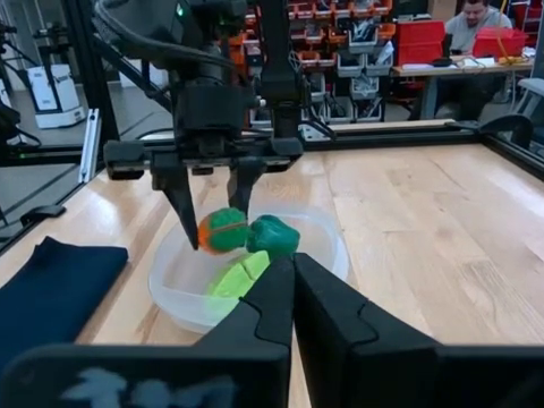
Operator: Camera distance of the spot at pixel [111, 18]?
1) 0.43 meters 2) 0.27 meters
Robot: 2) 0.27 meters
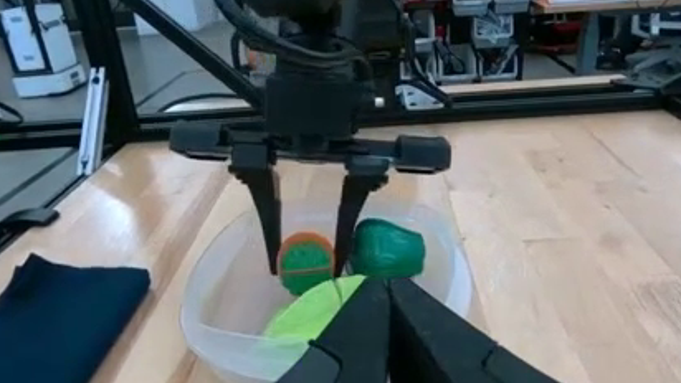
Operator: Camera distance of the spot at pixel [541, 291]?
1) 0.39 meters 2) 0.19 meters
Robot: 1) 0.39 meters
